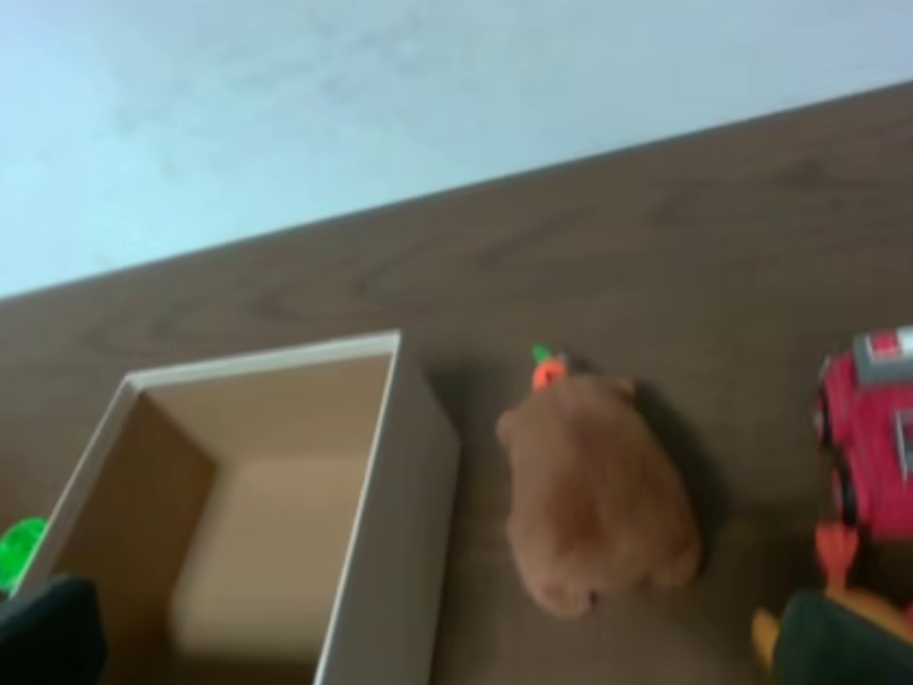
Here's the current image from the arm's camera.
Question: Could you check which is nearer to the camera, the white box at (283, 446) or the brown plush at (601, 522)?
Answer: brown plush

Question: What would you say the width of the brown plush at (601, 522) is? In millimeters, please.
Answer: 74

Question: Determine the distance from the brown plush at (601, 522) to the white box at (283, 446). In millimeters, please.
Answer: 232

